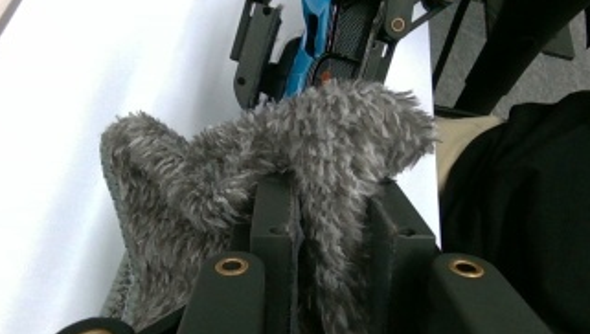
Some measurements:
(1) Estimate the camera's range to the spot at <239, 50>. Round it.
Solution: 16 cm.
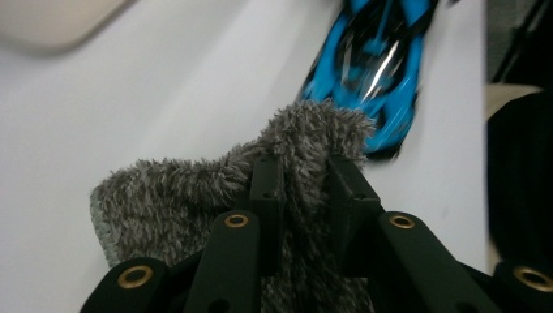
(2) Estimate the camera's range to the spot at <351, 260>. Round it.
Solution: 7 cm.
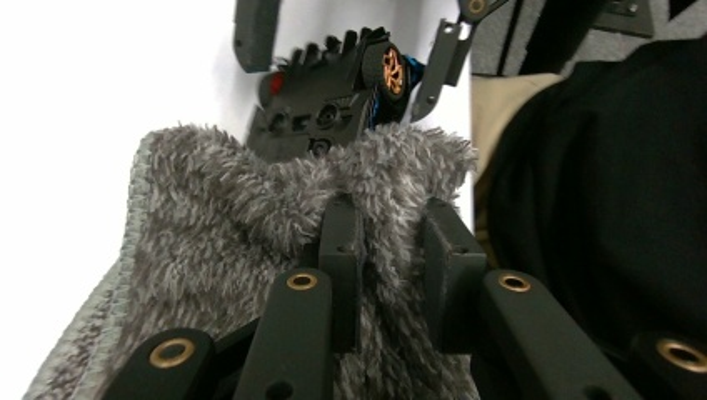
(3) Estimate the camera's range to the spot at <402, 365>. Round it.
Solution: 9 cm.
